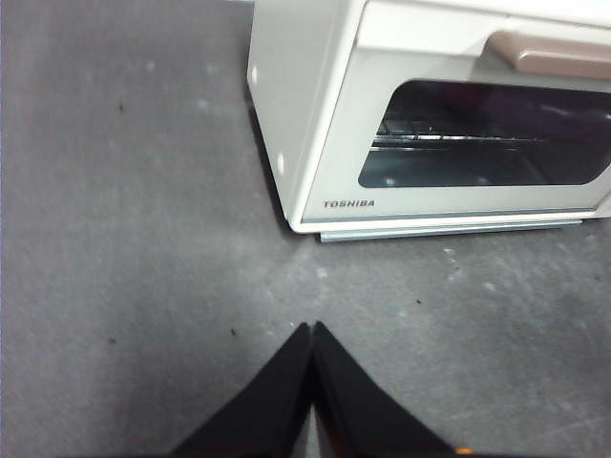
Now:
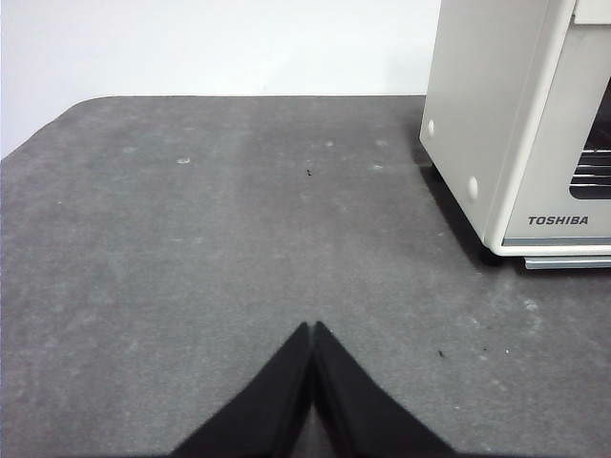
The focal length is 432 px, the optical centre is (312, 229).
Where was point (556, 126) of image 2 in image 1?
[343, 130]
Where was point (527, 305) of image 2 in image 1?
[318, 274]
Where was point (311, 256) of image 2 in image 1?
[114, 225]
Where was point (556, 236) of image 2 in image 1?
[347, 215]
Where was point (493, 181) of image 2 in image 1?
[293, 166]
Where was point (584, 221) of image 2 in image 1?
[371, 204]
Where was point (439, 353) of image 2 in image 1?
[232, 332]
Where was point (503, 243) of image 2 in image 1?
[301, 222]
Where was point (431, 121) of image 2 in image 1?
[254, 67]
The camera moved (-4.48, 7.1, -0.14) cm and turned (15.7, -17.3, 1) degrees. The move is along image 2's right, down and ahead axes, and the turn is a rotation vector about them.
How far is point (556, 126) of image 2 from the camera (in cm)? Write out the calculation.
Match in image 1: (343, 130)
Lens distortion: small
Without the rotation = (343, 130) rotated by (-15.7, 17.3, -1) degrees = (479, 247)
Shift in y = 247 - 126 = 121 px
Pixels from centre = 247 - 229 = 18 px
Depth = (focal length * move down - pixels from centre * move ahead) / shift = (432 * 7.1 - 18 * (-0.14)) / 121 = (3067.2 - (-2.52)) / 121 = 3069.72 / 121 = 25.4 cm
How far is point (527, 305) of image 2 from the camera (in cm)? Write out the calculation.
Match in image 1: (318, 274)
Lens distortion: small
Without the rotation = (318, 274) rotated by (-15.7, 17.3, -1) degrees = (462, 406)
Shift in y = 406 - 305 = 101 px
Pixels from centre = 406 - 229 = 177 px
Depth = (focal length * move down - pixels from centre * move ahead) / shift = (432 * 7.1 - 177 * (-0.14)) / 101 = (3067.2 - (-24.78)) / 101 = 3091.98 / 101 = 30.6 cm
